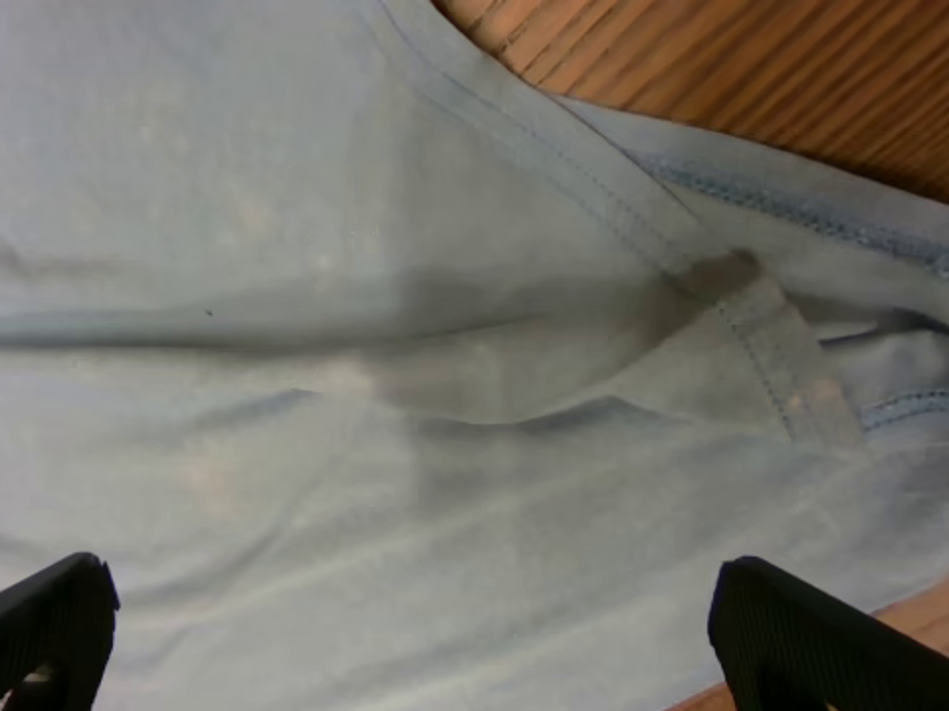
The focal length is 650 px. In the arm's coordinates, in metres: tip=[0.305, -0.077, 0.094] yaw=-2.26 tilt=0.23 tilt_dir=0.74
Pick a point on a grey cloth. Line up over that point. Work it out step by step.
Grey cloth: pixel (306, 319)
Going straight down, the gripper lands at: (492, 345)
Error right in the image ~ -0.058 m
Error up in the image ~ 0.001 m
Image right, in the arm's axes = (cos(yaw), sin(yaw)) = (cos(-2.26), sin(-2.26)) = (-0.636, -0.772)
Image up, in the arm's axes = (-sin(yaw), cos(yaw)) = (0.772, -0.636)
Move = error right * image right + error up * image up = -0.058 * (-0.636, -0.772) + 0.001 * (0.772, -0.636) = (0.038, 0.044) m
Target = tip + move = (0.305, -0.077) + (0.038, 0.044) = (0.343, -0.033) m
Distance to move = sqrt(0.038**2 + 0.044**2) = 0.058 m
Lined up to begin with (within 0.02 m)? 0.058 >= 0.02, so no
